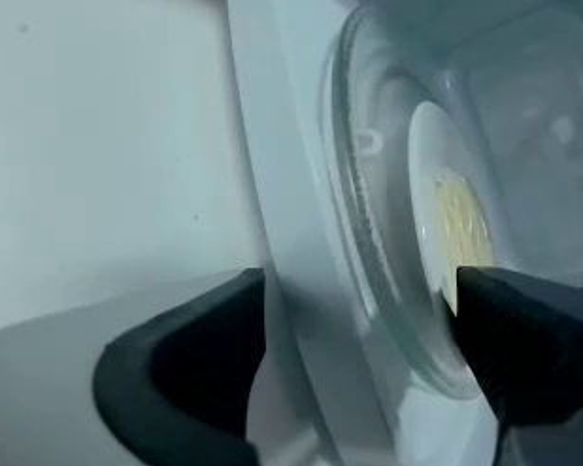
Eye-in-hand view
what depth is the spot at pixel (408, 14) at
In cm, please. about 15.1 cm
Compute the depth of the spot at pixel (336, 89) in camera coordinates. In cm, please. about 9.6 cm
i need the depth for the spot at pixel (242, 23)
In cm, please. about 9.0 cm
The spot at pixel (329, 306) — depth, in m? about 0.093 m
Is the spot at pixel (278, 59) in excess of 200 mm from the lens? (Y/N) N
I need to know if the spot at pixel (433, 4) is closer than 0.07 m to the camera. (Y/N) N
